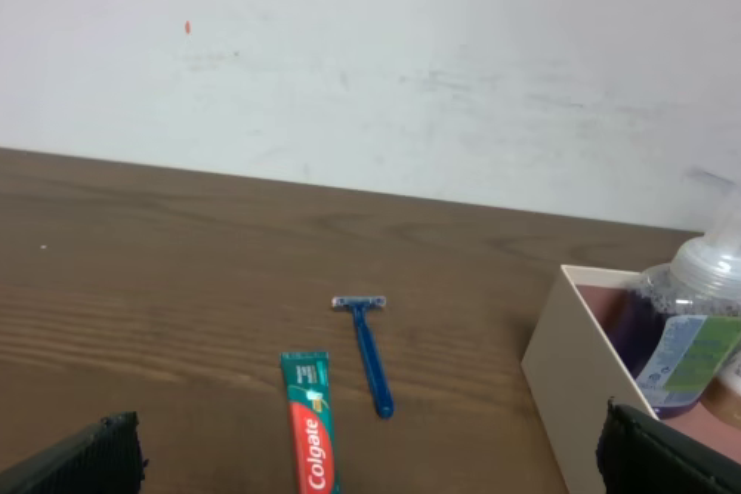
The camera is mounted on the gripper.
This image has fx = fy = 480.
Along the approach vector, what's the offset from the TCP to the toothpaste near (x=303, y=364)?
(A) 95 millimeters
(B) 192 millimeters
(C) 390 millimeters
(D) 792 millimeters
(B) 192 millimeters
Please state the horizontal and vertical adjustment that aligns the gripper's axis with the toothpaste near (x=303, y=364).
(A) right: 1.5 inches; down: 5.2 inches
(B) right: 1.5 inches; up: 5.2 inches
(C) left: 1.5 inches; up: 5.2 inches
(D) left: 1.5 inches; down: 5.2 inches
(D) left: 1.5 inches; down: 5.2 inches
